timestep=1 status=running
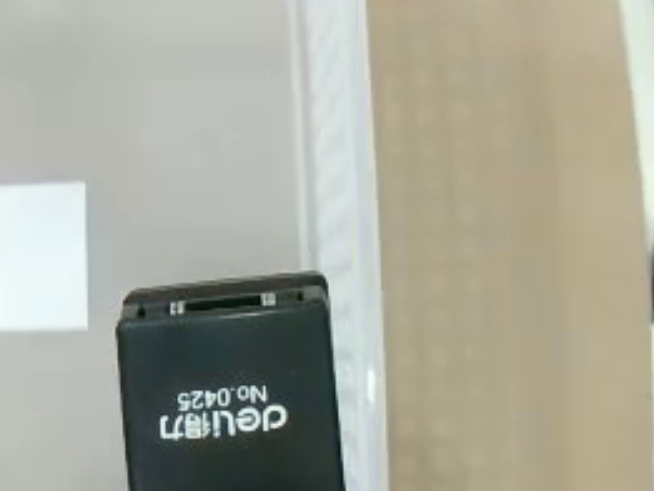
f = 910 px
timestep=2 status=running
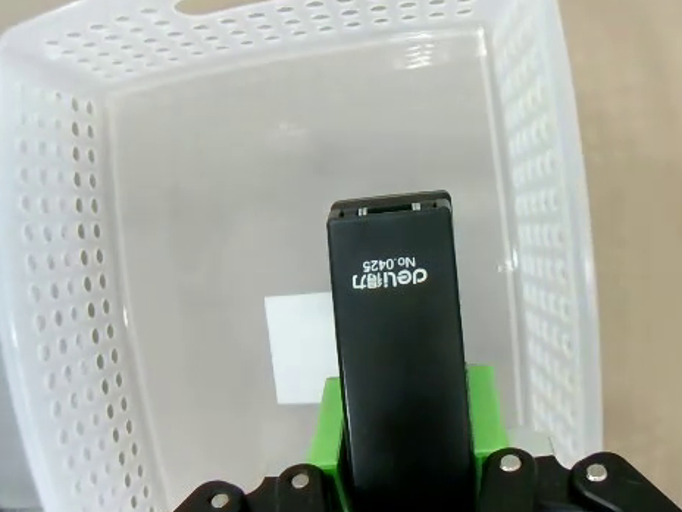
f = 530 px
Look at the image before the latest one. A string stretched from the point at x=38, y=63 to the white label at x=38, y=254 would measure 7 cm.
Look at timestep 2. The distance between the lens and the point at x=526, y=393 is 22 cm.
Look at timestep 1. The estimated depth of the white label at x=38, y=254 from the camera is 30 cm.
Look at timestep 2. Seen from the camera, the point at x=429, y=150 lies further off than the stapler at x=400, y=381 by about 11 cm.
